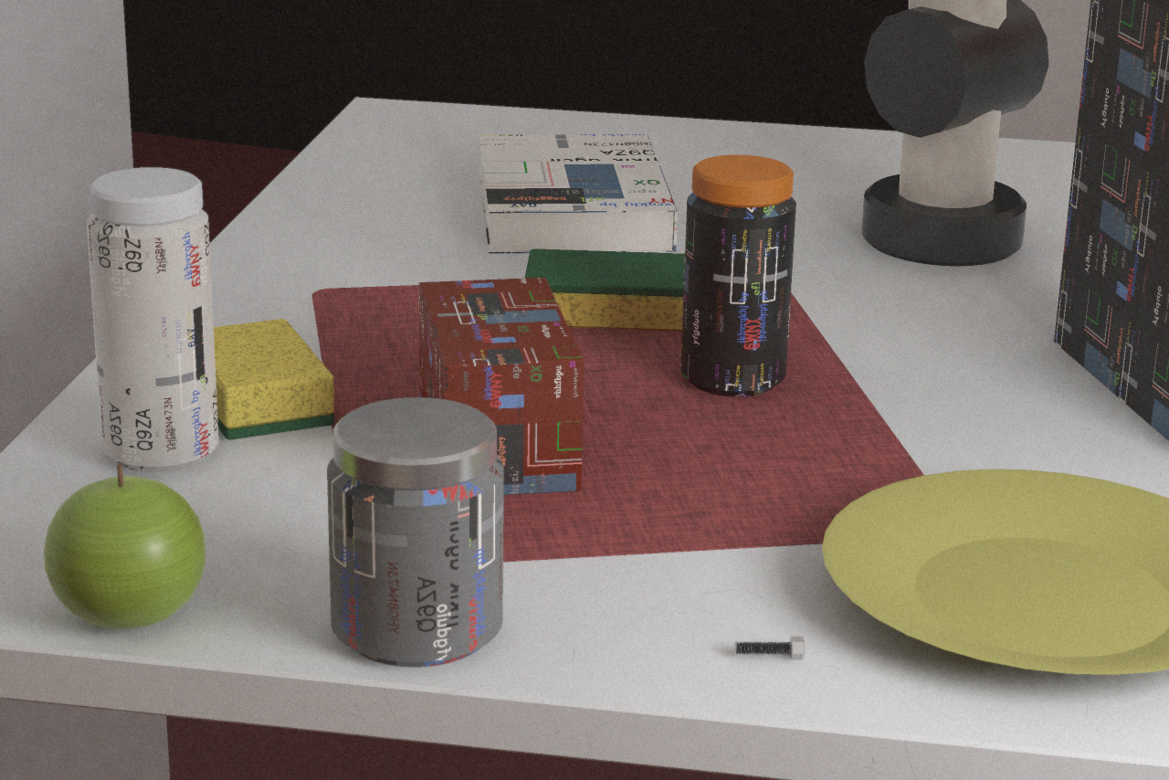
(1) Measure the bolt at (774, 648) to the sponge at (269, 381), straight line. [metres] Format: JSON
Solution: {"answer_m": 0.36}
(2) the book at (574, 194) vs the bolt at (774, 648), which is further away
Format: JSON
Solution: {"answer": "book"}
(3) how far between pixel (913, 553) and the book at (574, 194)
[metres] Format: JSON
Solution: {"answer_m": 0.53}
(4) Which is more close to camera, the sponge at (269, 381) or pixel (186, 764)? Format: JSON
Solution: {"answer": "sponge at (269, 381)"}
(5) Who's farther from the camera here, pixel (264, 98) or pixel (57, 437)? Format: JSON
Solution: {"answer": "pixel (264, 98)"}
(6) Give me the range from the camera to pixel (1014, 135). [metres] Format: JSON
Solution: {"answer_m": 2.73}
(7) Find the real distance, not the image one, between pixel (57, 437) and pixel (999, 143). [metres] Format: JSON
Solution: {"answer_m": 0.88}
